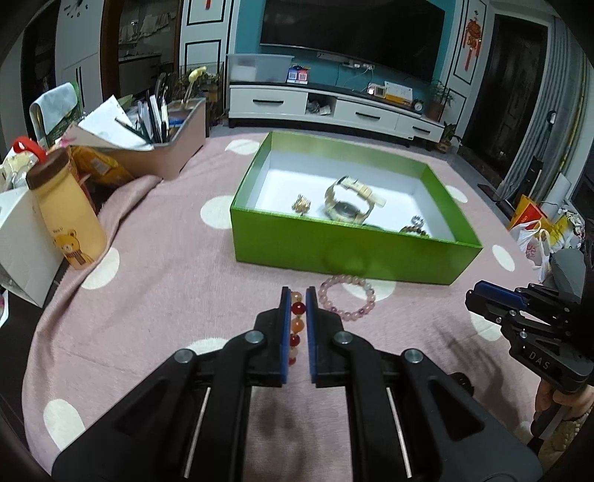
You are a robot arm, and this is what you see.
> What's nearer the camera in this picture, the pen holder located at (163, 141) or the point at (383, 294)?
The point at (383, 294) is closer.
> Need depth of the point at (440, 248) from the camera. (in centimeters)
20.2 centimeters or so.
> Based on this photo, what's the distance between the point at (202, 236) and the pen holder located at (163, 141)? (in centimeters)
Estimated: 20.1 centimeters.
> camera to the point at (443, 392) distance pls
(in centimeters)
Estimated at 4.6 centimeters.
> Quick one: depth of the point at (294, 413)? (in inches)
Roughly 5.5 inches from the viewpoint.
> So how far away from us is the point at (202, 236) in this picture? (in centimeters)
25.8 centimeters, roughly.
